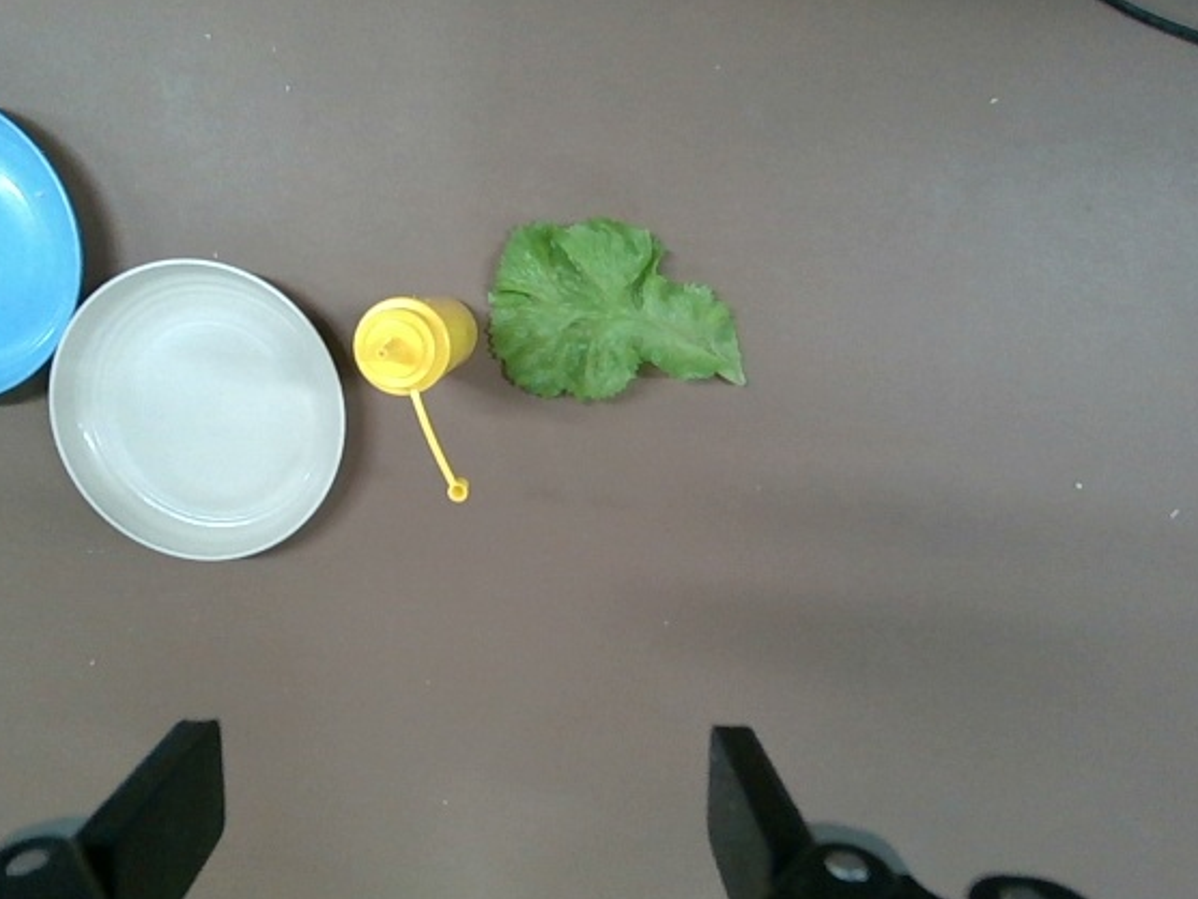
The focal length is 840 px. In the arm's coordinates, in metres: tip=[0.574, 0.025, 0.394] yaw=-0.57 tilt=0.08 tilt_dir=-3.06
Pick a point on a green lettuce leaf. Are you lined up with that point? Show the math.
Green lettuce leaf: pixel (588, 308)
Spot straight below the gripper: (545, 434)
Error right in the picture ~ 0.028 m
Error up in the picture ~ 0.081 m
Picture right, in the arm's axes = (cos(yaw), sin(yaw)) = (cos(-0.57), sin(-0.57)) = (0.842, -0.540)
Picture up, in the arm's axes = (-sin(yaw), cos(yaw)) = (0.540, 0.842)
Move = error right * picture right + error up * picture up = 0.028 * (0.842, -0.540) + 0.081 * (0.540, 0.842) = (0.067, 0.053) m
Target = tip + move = (0.574, 0.025) + (0.067, 0.053) = (0.641, 0.078) m
Length of the move = sqrt(0.067**2 + 0.053**2) = 0.085 m
Lined up (within 0.02 m)? 0.085 >= 0.02, so no
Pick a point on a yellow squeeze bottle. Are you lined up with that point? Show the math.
Yellow squeeze bottle: pixel (409, 340)
Spot straight below the gripper: (545, 434)
Error right in the picture ~ -0.058 m
Error up in the picture ~ 0.068 m
Picture right, in the arm's axes = (cos(yaw), sin(yaw)) = (cos(-0.57), sin(-0.57)) = (0.842, -0.540)
Picture up, in the arm's axes = (-sin(yaw), cos(yaw)) = (0.540, 0.842)
Move = error right * picture right + error up * picture up = -0.058 * (0.842, -0.540) + 0.068 * (0.540, 0.842) = (-0.012, 0.089) m
Target = tip + move = (0.574, 0.025) + (-0.012, 0.089) = (0.562, 0.114) m
Length of the move = sqrt((-0.012)**2 + 0.089**2) = 0.090 m
Lined up (within 0.02 m)? 0.090 >= 0.02, so no
